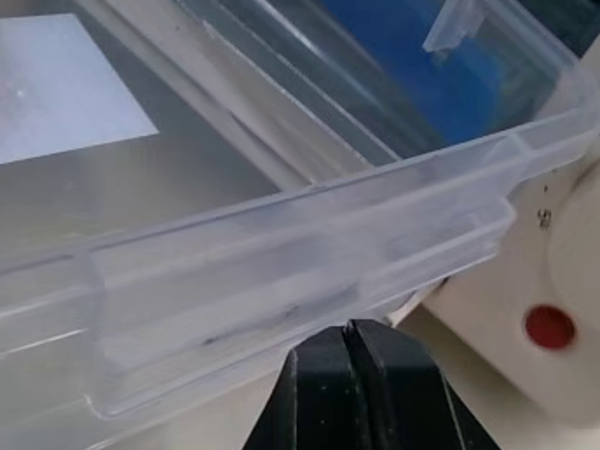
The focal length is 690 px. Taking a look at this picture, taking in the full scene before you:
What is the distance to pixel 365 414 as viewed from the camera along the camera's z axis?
7.0 cm

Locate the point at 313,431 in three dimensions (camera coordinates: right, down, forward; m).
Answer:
(0.001, 0.021, 0.067)

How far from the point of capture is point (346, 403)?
7.1 centimetres

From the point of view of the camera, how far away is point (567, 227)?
0.157 m

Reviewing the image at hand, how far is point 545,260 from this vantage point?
0.546ft

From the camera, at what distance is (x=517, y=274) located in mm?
172

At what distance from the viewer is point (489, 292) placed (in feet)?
0.587

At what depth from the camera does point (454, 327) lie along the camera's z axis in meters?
0.188

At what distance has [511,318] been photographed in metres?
0.177

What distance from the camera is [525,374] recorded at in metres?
0.180
